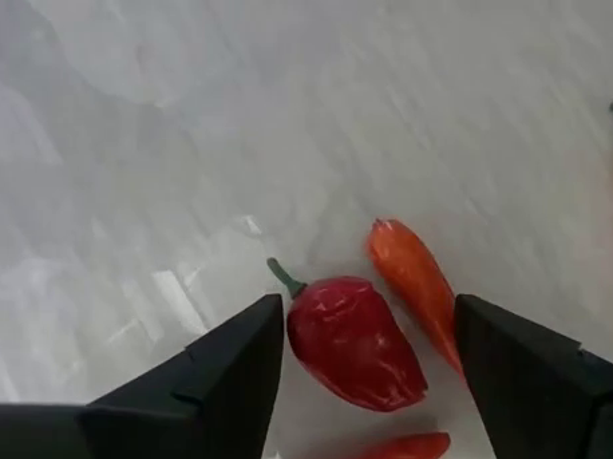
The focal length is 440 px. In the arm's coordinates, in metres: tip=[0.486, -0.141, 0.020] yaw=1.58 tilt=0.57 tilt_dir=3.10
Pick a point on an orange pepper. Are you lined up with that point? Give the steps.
Orange pepper: pixel (418, 284)
Where the gripper would land: (374, 320)
Gap right in the image ≈ 0.011 m
Gap up in the image ≈ 0.009 m
Image right, in the arm's axes = (cos(yaw), sin(yaw)) = (cos(1.58), sin(1.58)) = (-0.009, 1.000)
Image up, in the arm's axes = (-sin(yaw), cos(yaw)) = (-1.000, -0.009)
Move = gap right × image right + gap up × image up = 0.011 × (-0.009, 1.000) + 0.009 × (-1.000, -0.009) = (-0.009, 0.011) m
New position = tip + move = (0.486, -0.141) + (-0.009, 0.011) = (0.477, -0.130) m
Distance to move = √((-0.009)² + 0.011²) = 0.014 m
Lined up (within 0.02 m)? 0.014 < 0.02, so yes
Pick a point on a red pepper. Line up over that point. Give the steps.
Red pepper: pixel (355, 343)
Where the gripper would land: (374, 320)
Gap right in the image ≈ -0.005 m
Gap up in the image ≈ -0.006 m
Image right, in the arm's axes = (cos(yaw), sin(yaw)) = (cos(1.58), sin(1.58)) = (-0.009, 1.000)
Image up, in the arm's axes = (-sin(yaw), cos(yaw)) = (-1.000, -0.009)
Move = gap right × image right + gap up × image up = -0.005 × (-0.009, 1.000) + (-0.006) × (-1.000, -0.009) = (0.006, -0.005) m
New position = tip + move = (0.486, -0.141) + (0.006, -0.005) = (0.492, -0.146) m
Distance to move = √(0.006² + (-0.005)²) = 0.008 m
Already lined up (within 0.02 m)? 0.008 < 0.02, so yes
